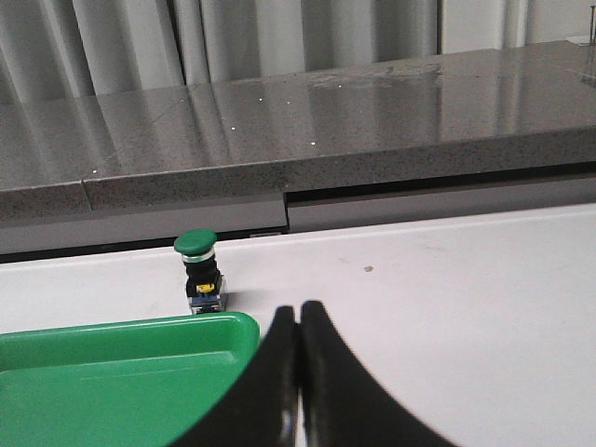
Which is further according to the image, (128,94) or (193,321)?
(128,94)

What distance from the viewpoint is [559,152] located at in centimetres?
50.8

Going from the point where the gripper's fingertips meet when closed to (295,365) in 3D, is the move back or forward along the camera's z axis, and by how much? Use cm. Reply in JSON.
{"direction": "back", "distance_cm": 3.2}

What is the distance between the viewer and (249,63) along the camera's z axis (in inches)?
42.14

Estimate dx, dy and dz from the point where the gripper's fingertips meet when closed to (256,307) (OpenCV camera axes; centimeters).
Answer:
(-4.0, 5.8, 32.0)

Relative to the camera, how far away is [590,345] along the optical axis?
1.147ft

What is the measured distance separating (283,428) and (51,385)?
381 mm

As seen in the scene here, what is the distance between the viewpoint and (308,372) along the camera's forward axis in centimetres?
8.6

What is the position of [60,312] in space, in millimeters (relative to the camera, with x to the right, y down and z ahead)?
(-237, 101, 468)

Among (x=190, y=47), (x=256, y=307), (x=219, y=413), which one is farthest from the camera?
(x=190, y=47)

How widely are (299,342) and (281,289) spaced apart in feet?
1.218

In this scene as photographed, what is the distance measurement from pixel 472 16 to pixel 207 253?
0.909 meters

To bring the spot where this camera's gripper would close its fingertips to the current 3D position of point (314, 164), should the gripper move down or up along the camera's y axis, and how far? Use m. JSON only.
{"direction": "up", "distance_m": 0.086}

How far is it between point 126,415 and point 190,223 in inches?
10.32

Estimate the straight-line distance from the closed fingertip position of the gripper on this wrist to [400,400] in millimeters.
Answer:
240

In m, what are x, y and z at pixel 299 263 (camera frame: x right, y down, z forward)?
(0.005, 0.055, 0.499)

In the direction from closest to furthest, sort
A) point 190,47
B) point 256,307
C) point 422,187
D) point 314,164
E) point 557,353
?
point 557,353 → point 256,307 → point 314,164 → point 422,187 → point 190,47

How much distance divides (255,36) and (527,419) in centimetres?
95.3

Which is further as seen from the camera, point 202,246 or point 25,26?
point 25,26

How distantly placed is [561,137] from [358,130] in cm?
22.4

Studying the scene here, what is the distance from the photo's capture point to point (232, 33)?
1022 mm

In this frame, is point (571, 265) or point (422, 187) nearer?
point (571, 265)

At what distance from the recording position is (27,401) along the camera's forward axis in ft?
1.180

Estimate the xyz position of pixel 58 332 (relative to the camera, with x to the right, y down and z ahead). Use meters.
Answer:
(-0.200, 0.102, 0.391)

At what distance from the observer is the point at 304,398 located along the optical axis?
0.304 feet

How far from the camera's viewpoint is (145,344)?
1.268 feet

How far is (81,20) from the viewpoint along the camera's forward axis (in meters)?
1.000
